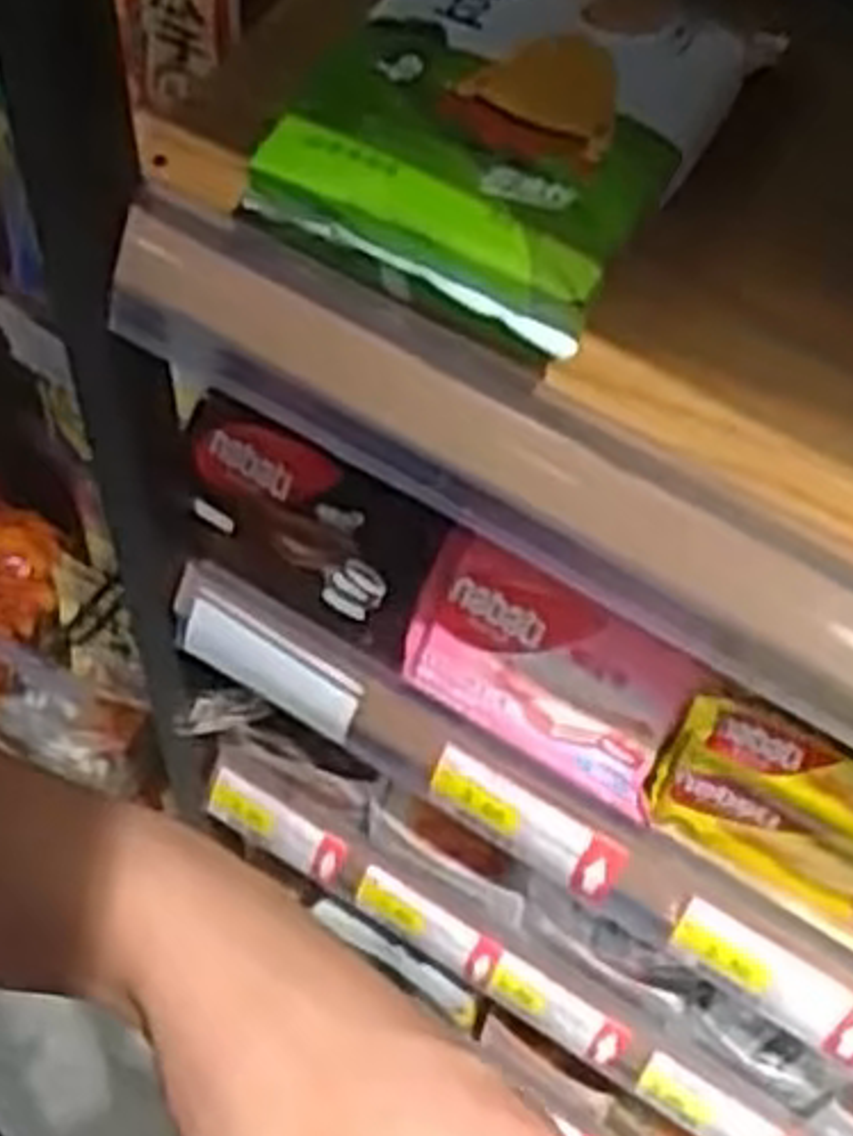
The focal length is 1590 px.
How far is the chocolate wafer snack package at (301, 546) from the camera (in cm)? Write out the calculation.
Opposite edges: (185, 436), (428, 574)
Physical span ≈ 12.8 cm
Span in pixels = √((428 - 185)² + (574 - 436)²) = 279 px
Depth = focal length · physical span / span in pixels = 1590 · 12.8 / 279 = 72.9 cm
